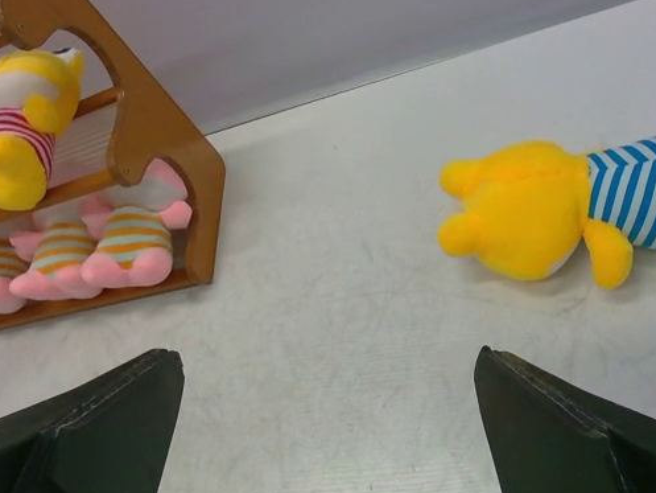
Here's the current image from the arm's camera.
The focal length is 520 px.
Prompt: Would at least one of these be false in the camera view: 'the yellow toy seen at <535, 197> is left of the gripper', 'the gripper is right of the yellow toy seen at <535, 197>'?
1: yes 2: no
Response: 1

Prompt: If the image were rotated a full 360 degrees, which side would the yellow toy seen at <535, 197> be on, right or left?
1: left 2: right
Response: 2

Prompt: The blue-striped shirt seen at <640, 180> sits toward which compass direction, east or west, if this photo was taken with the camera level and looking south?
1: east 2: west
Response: 2

